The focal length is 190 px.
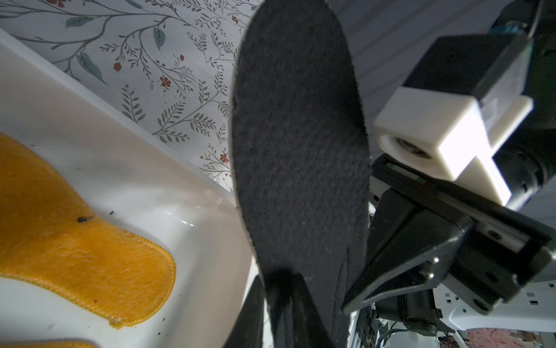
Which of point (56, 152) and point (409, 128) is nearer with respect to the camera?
point (409, 128)

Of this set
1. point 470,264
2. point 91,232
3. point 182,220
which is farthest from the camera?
point 182,220

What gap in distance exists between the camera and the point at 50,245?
138 millimetres

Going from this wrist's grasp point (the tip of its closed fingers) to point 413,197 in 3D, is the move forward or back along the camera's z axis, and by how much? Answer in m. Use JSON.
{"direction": "forward", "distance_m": 0.026}

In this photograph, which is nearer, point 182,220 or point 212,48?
point 182,220

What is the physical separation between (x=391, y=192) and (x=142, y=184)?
215mm

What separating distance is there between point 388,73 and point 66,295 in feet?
2.333

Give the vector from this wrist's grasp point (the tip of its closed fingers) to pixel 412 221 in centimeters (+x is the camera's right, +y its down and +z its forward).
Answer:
(7.8, -2.5, 1.8)

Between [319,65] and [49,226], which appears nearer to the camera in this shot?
[319,65]

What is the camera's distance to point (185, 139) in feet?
0.810

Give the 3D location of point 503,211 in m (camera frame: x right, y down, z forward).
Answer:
(0.114, 0.018, 0.098)

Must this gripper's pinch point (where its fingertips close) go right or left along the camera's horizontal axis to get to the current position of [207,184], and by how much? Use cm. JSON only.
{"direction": "left", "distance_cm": 6.3}

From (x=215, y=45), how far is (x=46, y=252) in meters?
0.319

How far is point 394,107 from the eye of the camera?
0.080 m

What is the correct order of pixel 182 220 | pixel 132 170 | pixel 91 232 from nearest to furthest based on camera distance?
pixel 91 232
pixel 132 170
pixel 182 220

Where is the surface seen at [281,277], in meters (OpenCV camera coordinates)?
(0.001, 0.041, 0.083)

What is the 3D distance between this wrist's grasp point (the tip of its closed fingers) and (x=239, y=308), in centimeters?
9.7

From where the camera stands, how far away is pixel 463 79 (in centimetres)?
6.1

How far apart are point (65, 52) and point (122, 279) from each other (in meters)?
0.205

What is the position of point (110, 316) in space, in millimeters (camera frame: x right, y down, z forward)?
(-130, 104, 152)

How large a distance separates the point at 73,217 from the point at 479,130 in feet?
0.790

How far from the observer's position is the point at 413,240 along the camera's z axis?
108mm

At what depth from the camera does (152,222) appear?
7.71 inches

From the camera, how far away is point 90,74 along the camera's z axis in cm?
19.4

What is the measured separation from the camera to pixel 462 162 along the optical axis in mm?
72

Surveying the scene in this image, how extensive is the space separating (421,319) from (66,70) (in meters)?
0.605

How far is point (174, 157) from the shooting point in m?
0.160
